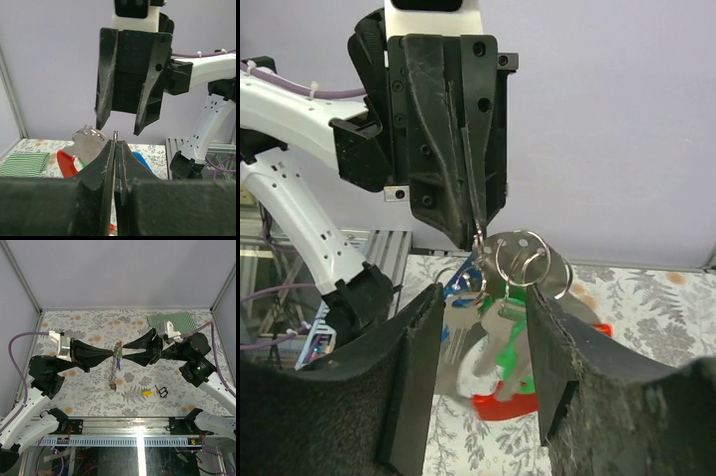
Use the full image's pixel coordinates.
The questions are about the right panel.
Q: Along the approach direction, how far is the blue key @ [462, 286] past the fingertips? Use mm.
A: 12 mm
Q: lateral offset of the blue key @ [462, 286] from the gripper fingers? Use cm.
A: 1.0 cm to the left
